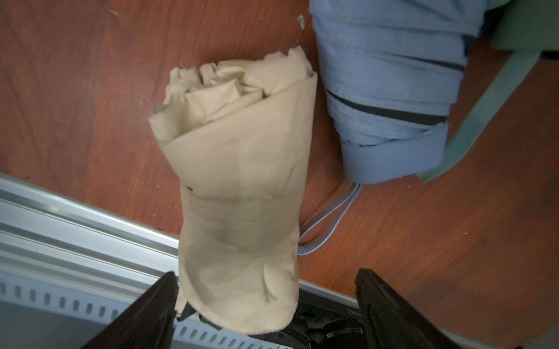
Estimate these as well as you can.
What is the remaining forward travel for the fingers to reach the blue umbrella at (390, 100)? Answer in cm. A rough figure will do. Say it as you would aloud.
three centimetres
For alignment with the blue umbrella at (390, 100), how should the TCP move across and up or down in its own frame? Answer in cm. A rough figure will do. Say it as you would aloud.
right: five centimetres; up: eight centimetres
